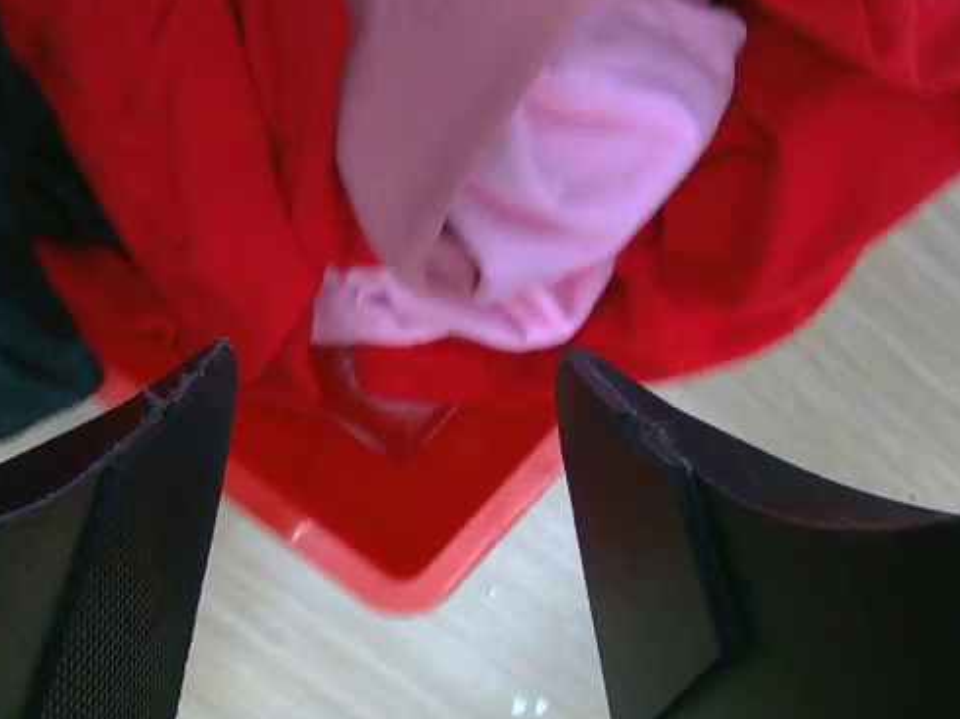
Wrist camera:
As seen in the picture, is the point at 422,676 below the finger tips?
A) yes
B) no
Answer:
A)
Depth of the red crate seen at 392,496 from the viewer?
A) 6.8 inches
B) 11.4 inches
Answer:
B)
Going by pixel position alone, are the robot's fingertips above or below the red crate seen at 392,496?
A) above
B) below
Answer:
A)
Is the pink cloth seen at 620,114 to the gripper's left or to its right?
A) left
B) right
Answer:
B)
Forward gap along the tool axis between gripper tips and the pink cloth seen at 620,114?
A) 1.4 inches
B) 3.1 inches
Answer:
B)
